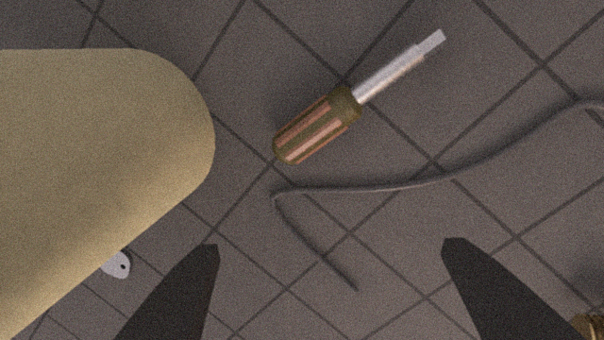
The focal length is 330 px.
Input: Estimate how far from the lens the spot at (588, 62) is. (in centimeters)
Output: 12.8 cm.
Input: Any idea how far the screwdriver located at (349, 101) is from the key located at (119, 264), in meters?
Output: 0.185 m.
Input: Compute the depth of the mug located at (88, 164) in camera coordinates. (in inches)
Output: 3.8 in.
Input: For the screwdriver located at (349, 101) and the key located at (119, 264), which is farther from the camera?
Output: The key.
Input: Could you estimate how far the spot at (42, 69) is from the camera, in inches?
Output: 4.0 in.
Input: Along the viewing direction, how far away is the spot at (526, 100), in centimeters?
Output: 13.7 cm.
